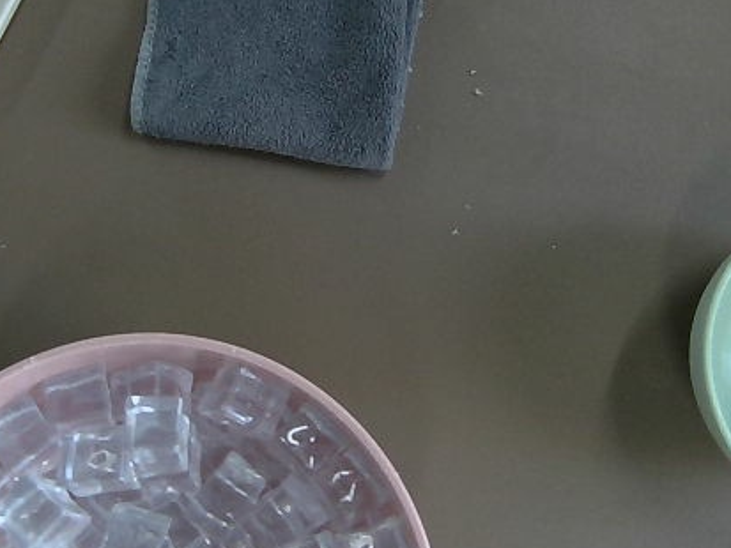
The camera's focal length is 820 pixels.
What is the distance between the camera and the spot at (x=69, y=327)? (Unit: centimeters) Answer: I'd say 37.2 centimeters.
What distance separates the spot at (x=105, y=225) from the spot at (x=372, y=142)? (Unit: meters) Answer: 0.129 meters or so.
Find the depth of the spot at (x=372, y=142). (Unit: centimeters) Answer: It's roughly 36.8 centimeters from the lens.
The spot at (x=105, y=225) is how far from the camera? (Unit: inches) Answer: 14.8 inches or so.
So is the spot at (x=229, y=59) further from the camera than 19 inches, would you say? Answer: no
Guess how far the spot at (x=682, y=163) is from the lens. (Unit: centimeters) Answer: Its depth is about 38.8 centimeters.
